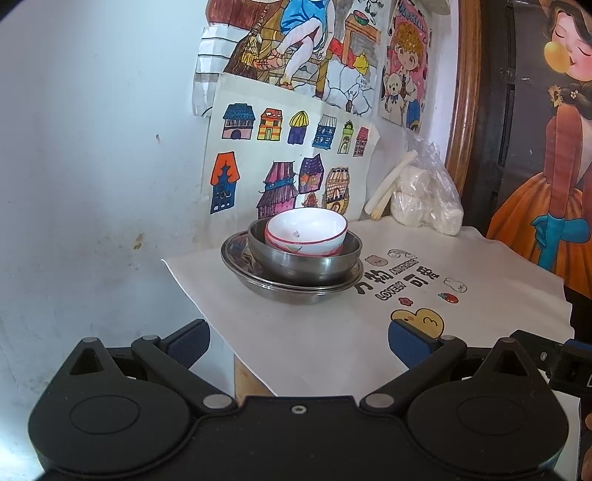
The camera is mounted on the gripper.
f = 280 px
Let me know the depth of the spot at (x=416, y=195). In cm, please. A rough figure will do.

The spot at (x=416, y=195) sits about 60 centimeters away.

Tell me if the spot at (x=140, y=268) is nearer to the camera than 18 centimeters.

No.

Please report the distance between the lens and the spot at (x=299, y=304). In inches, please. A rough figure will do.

That's 11 inches.

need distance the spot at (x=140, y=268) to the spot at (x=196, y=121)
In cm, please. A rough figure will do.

They're about 19 centimeters apart.

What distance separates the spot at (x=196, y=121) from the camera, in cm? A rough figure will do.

That's 28 centimeters.

